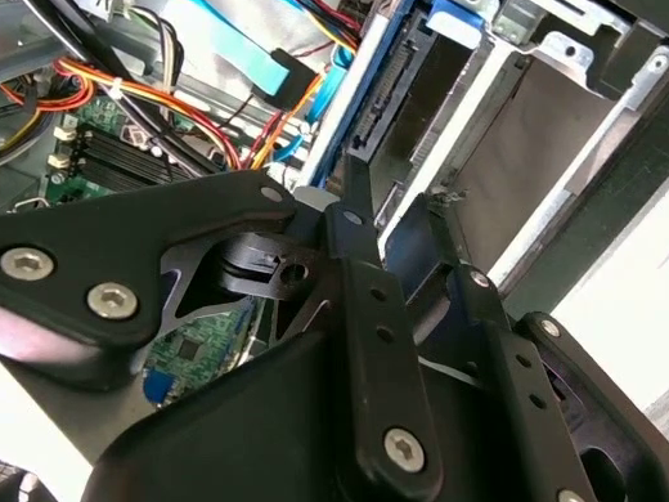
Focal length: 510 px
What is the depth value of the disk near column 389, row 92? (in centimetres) It's 17.3 cm away.
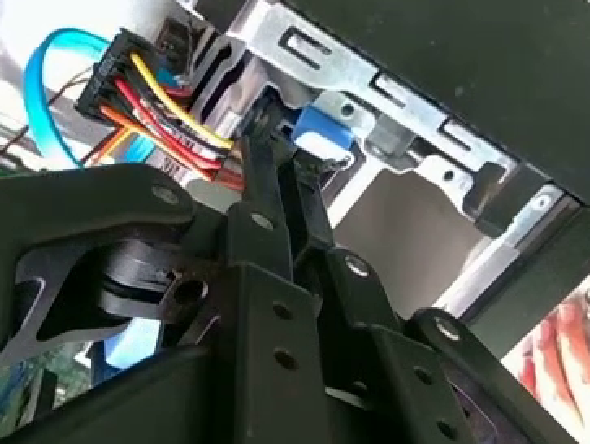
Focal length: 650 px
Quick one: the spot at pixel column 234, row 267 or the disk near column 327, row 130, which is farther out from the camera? I'd go with the disk near column 327, row 130.
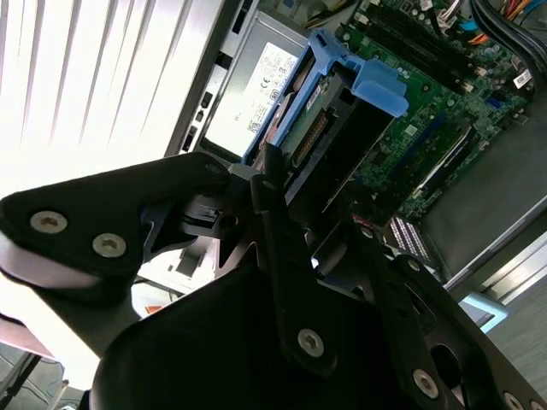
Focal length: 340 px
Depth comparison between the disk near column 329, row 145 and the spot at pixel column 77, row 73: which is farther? the spot at pixel column 77, row 73
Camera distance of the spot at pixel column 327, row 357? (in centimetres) It's 6.5 cm away.
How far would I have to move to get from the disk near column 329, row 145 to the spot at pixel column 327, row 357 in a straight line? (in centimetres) Straight line: 7.9 cm.
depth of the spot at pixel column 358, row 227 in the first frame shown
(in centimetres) Estimated at 11.6 cm.
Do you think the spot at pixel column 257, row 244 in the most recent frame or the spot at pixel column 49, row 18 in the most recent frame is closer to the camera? It's the spot at pixel column 257, row 244 in the most recent frame.
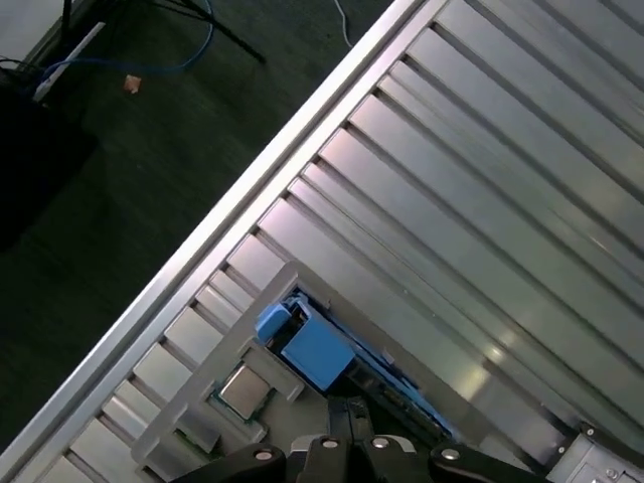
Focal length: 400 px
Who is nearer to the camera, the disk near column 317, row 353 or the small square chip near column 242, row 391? The disk is in front.
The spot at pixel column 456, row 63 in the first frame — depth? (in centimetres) I'd say 16.5 cm.
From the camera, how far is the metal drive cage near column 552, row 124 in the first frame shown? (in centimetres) Looks like 23.0 cm.
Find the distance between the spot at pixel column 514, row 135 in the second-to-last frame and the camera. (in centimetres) Approximately 41.2 cm.
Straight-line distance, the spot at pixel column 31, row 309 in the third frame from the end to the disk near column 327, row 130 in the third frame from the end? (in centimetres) They're about 9.7 cm apart.
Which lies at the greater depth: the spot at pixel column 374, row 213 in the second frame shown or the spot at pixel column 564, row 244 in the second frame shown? The spot at pixel column 374, row 213 in the second frame shown is deeper.
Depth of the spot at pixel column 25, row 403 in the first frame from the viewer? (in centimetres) About 6.6 cm from the camera.
